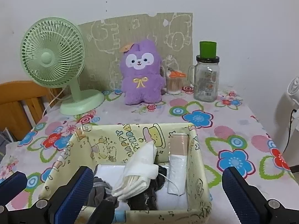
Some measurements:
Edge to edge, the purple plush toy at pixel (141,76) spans 13 centimetres.
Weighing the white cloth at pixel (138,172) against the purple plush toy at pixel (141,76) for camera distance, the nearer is the white cloth.
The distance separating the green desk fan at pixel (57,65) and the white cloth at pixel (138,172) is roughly 37 centimetres.
